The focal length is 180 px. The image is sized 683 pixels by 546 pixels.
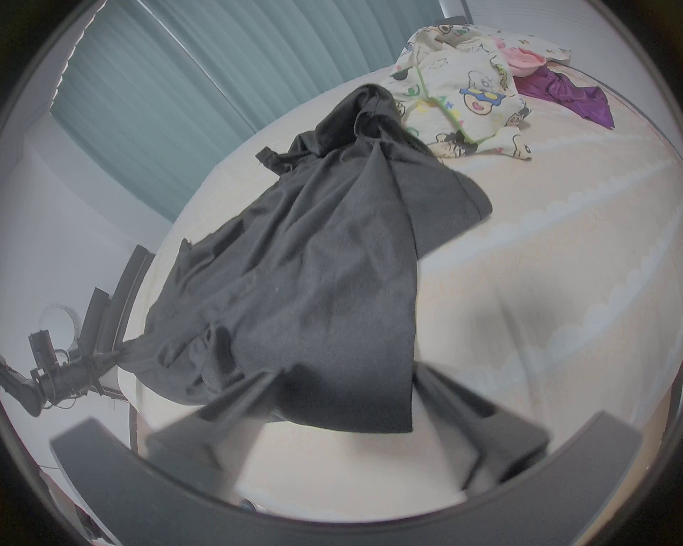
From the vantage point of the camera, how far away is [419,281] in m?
0.107

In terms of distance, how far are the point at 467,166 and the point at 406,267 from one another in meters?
0.120

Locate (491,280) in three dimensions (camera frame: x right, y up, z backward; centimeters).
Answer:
(8.6, -0.5, -8.7)

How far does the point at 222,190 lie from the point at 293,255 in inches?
19.32

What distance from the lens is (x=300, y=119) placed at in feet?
1.679

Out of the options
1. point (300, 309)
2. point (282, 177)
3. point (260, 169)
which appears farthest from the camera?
point (260, 169)

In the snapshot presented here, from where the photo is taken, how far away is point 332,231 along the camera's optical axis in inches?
5.51

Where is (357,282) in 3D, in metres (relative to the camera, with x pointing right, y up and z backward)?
(0.010, -0.006, -0.117)

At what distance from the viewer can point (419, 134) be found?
0.149 m

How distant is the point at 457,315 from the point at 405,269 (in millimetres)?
40

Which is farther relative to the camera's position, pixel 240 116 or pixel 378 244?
pixel 240 116

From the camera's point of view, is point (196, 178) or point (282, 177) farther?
point (196, 178)

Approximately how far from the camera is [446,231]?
11.0cm

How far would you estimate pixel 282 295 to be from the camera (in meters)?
0.135

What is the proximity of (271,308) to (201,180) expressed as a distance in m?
2.126

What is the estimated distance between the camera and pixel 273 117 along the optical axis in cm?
112.2

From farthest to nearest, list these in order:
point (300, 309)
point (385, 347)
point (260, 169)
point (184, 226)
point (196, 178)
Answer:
1. point (196, 178)
2. point (184, 226)
3. point (260, 169)
4. point (300, 309)
5. point (385, 347)

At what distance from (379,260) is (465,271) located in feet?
0.175

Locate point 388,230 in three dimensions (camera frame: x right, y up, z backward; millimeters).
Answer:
(33, 29, -123)

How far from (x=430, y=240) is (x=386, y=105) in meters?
0.137

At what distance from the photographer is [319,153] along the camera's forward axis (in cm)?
21.7

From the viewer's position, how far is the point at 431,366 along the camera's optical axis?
8.2cm

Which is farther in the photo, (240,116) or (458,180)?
(240,116)
